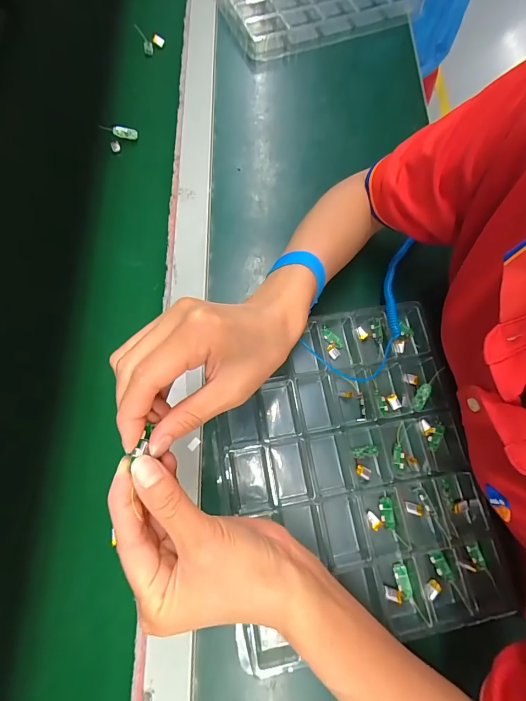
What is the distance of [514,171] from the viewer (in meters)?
0.233

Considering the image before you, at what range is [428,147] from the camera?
28.0cm

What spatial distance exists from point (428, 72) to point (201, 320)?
1.029 meters

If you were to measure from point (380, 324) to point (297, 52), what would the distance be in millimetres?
428

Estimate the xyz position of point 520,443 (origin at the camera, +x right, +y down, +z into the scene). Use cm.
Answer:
(15.5, 5.6, 21.3)

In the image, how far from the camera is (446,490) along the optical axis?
0.344 meters

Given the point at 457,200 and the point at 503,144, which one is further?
the point at 457,200

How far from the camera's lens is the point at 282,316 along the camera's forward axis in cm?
24.5

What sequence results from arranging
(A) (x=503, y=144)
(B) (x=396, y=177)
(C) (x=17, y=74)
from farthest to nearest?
(C) (x=17, y=74) > (B) (x=396, y=177) > (A) (x=503, y=144)

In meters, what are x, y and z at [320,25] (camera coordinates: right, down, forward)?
(0.084, -0.472, 0.504)

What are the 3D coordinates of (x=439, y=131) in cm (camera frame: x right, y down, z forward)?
(14.0, -17.4, 27.5)

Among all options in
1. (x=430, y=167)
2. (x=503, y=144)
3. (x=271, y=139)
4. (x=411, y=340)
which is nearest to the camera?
(x=503, y=144)

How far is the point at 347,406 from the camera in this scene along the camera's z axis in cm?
37.6

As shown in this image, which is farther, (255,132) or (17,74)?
(17,74)

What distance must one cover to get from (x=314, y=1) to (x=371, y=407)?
59.7cm

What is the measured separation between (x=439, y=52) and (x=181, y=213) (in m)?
0.828

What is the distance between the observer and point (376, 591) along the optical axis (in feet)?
1.090

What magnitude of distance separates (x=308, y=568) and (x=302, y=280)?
0.634 feet

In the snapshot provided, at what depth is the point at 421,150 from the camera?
28.6cm

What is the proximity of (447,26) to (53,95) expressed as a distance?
2.715 ft

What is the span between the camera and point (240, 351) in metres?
0.213

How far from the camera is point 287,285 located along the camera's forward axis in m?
0.269
